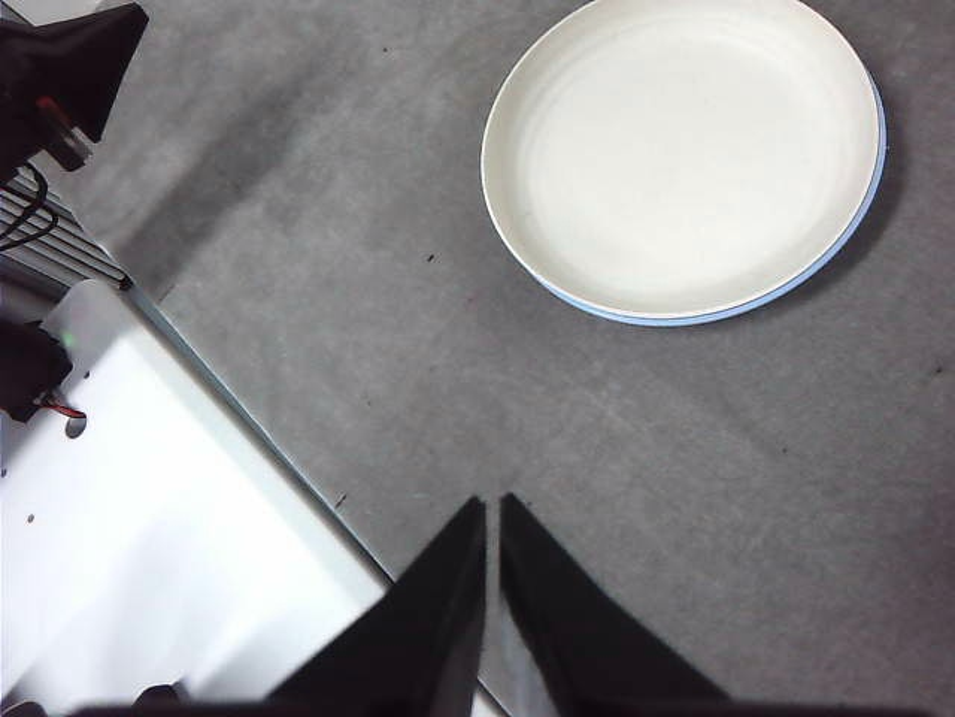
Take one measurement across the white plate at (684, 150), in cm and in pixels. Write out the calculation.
Actual span ~ 20.6 cm
Edge pixels: (481, 163), (884, 163)
Span in pixels = 884 - 481 = 403 px
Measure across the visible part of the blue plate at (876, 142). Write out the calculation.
Actual span ~ 20.6 cm
Edge pixels: (481, 163), (884, 163)
Span in pixels = 884 - 481 = 403 px
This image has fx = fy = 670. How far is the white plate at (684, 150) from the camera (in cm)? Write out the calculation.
Distance = focal length * actual span / span in pixels = 670 * 20.6 / 403 = 34.2 cm
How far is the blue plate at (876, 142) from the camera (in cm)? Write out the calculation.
Distance = focal length * actual span / span in pixels = 670 * 20.6 / 403 = 34.2 cm
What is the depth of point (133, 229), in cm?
52.3
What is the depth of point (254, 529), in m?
0.401
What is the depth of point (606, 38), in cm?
40.7
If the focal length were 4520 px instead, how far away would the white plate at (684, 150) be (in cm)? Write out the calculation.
Distance = focal length * actual span / span in pixels = 4520 * 20.6 / 403 = 231.0 cm
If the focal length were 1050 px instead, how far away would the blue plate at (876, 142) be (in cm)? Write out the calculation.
Distance = focal length * actual span / span in pixels = 1050 * 20.6 / 403 = 53.7 cm
